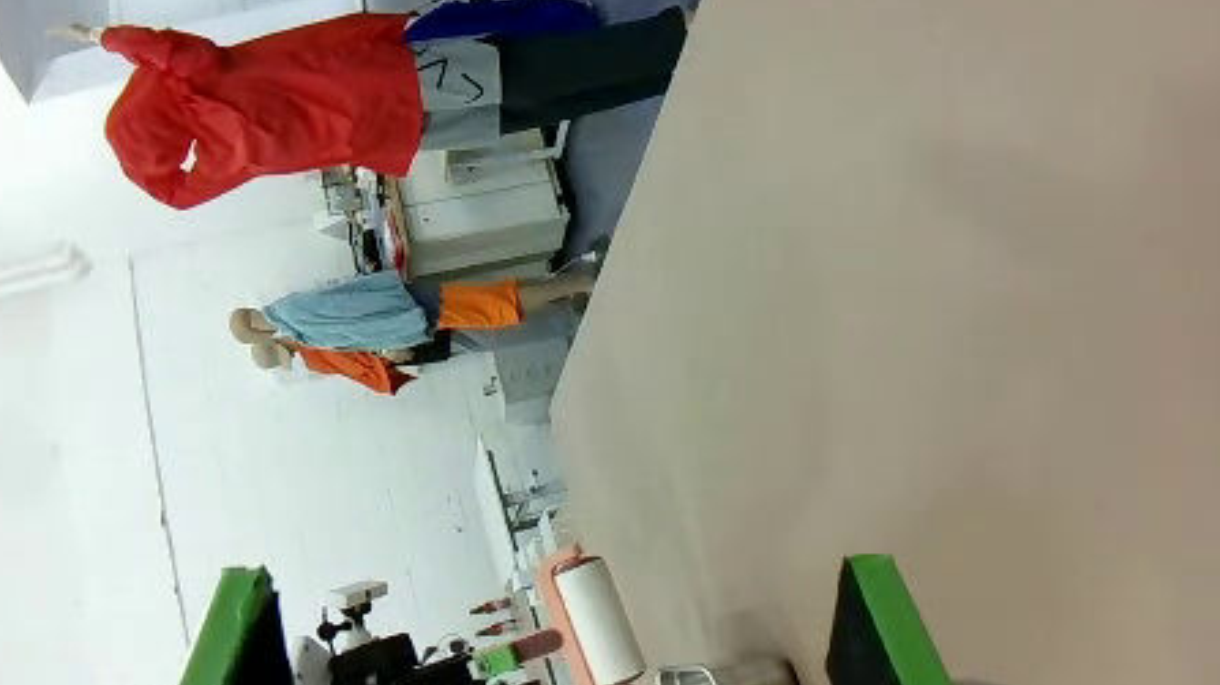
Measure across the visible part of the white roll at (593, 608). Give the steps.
Real span ≈ 10.2 cm
Opposite edges: (577, 566), (622, 681)
Span in the image = √((622 − 577)² + (681 − 566)²) = 123 px
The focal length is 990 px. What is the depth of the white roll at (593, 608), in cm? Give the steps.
Distance = focal length × real span ÷ span in the image = 990 × 10.2 ÷ 123 = 82.1 cm
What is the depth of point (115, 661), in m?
4.198
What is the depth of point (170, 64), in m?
2.161
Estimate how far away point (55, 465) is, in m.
4.418
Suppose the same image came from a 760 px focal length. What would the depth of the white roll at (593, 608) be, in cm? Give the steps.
Distance = focal length × real span ÷ span in the image = 760 × 10.2 ÷ 123 = 63.0 cm
